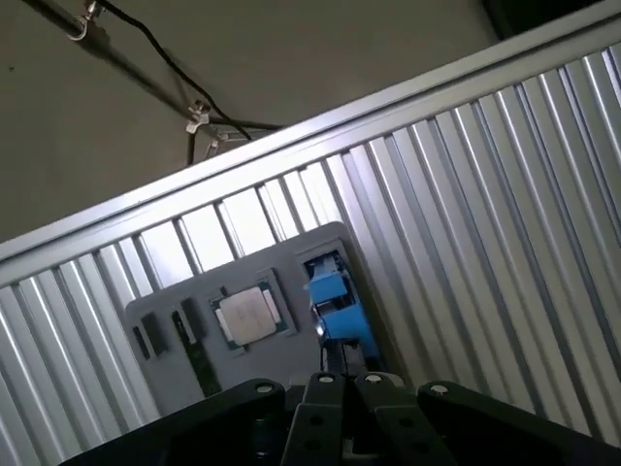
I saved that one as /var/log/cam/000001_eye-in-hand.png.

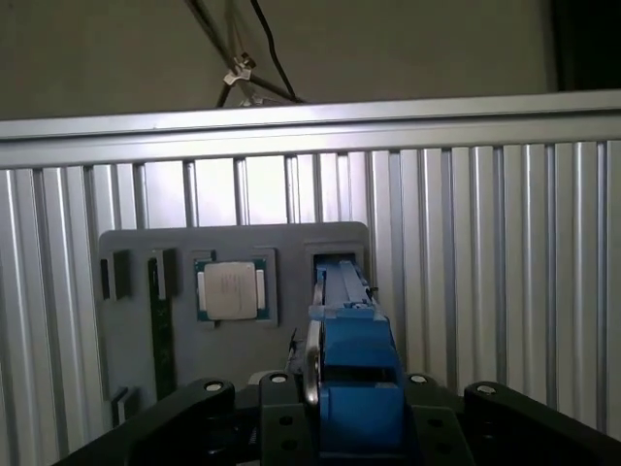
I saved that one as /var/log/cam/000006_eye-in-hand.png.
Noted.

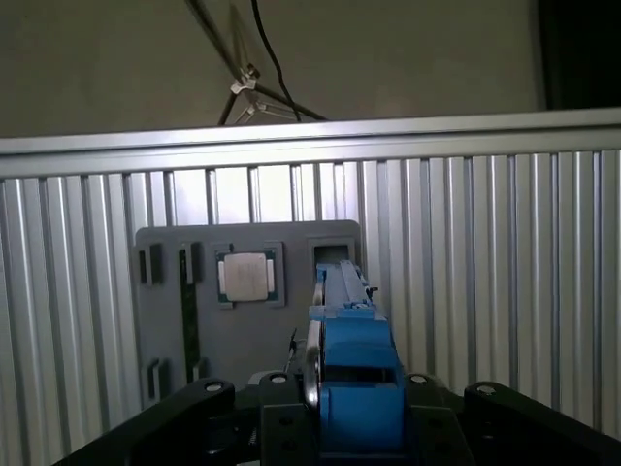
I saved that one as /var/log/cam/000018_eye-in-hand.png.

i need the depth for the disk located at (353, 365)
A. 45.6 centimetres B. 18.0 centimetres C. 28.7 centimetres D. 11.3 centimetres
D
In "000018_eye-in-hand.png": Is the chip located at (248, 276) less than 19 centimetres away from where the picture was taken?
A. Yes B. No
B
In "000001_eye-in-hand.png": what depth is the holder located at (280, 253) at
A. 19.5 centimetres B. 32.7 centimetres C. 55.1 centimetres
B
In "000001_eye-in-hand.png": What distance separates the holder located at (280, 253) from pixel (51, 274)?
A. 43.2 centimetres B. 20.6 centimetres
B
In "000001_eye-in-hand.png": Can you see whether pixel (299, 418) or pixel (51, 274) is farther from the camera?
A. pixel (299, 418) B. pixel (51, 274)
B
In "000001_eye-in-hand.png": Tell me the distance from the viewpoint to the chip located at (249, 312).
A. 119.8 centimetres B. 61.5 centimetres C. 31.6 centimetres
C
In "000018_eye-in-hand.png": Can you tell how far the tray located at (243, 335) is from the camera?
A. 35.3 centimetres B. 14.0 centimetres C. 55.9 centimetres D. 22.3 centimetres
A
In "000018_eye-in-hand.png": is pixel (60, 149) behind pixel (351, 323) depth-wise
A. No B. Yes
B
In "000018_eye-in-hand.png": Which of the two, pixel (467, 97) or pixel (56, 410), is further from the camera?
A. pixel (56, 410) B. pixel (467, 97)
B
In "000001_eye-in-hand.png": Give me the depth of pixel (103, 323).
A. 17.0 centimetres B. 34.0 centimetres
B
